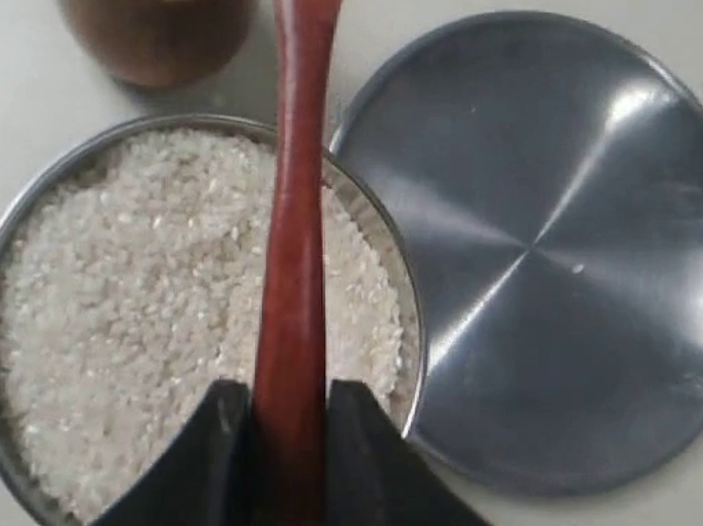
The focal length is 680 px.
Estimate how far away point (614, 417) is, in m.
0.287
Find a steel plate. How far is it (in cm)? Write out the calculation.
Pixel: (552, 176)
Endpoints: (496, 14), (620, 484)
Size in pixels = sqrt((620 - 496)^2 + (484 - 14)^2) = 486 px
True size: about 20.3 cm
Depth = focal length * true size / size in pixels = 680 * 20.3 / 486 = 28.4 cm
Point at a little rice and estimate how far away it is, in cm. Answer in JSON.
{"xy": [128, 284], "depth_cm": 20.9}
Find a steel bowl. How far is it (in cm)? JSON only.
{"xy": [374, 222], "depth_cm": 22.6}
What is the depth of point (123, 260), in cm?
20.8
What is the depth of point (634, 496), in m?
0.296
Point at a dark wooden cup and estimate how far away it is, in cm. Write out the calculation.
Pixel: (153, 41)
Endpoints: (66, 17), (252, 17)
Size in pixels = 252 - 66 = 186 px
True size: about 6.2 cm
Depth = focal length * true size / size in pixels = 680 * 6.2 / 186 = 22.7 cm
